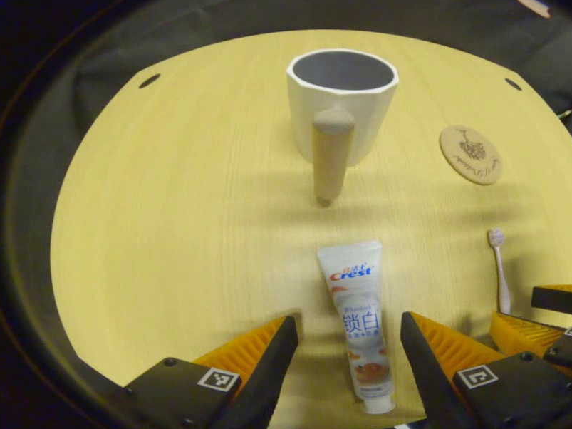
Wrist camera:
Depth comparison of the white toothpaste tube @ x=357, y=323 and the light wooden table @ x=177, y=205: the farther is the light wooden table.
From the look of it, the toothbrush @ x=501, y=266 is 144 millimetres from the camera.
The vector from the spot at x=428, y=174 to the toothbrush @ x=501, y=266 has a length of 137 millimetres.
